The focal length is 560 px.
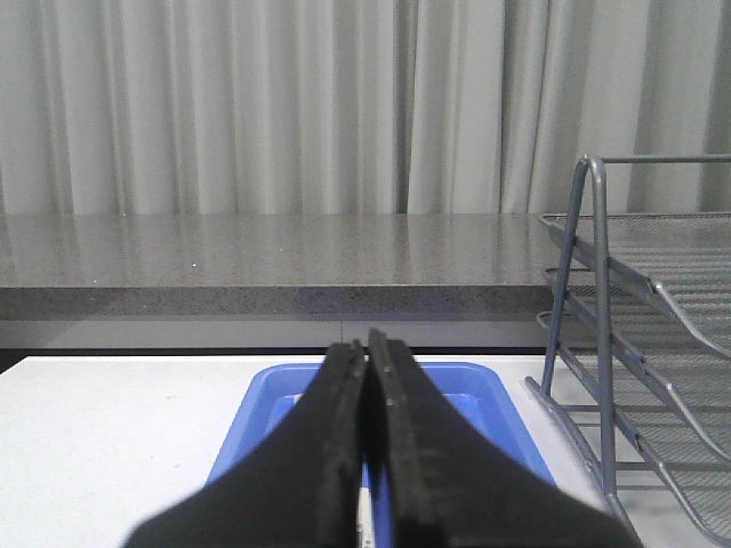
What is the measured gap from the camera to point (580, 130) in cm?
130.1

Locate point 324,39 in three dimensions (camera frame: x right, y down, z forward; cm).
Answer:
(-9.1, -45.7, 122.7)

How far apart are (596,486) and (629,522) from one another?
5.7 centimetres

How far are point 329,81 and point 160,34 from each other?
0.406 meters

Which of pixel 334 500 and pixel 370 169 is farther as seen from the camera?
pixel 370 169

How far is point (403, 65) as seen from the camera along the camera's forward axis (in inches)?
49.95

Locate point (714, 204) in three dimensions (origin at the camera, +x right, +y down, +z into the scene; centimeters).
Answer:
(80.1, -10.1, 130.1)

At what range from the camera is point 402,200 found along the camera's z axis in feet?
4.372

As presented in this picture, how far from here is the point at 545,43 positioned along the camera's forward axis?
1220mm

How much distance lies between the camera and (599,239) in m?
0.440

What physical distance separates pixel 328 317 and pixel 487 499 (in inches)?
26.92

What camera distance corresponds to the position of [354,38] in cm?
125.6

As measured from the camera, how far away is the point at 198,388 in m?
0.655

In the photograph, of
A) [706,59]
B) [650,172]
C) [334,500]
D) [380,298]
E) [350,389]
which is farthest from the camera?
[650,172]

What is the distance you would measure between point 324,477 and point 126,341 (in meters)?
0.759

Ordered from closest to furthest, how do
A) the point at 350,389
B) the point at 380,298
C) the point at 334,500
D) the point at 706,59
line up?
the point at 334,500
the point at 350,389
the point at 380,298
the point at 706,59

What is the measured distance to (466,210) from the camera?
1.312m

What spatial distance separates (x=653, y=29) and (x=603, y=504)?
1122mm

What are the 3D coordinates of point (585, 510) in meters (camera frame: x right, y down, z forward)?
(0.023, 0.028, 0.061)

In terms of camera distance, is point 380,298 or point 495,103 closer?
point 380,298

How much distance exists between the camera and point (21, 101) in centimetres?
127.0

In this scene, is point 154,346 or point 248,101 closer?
point 154,346

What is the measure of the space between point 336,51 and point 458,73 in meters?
0.274
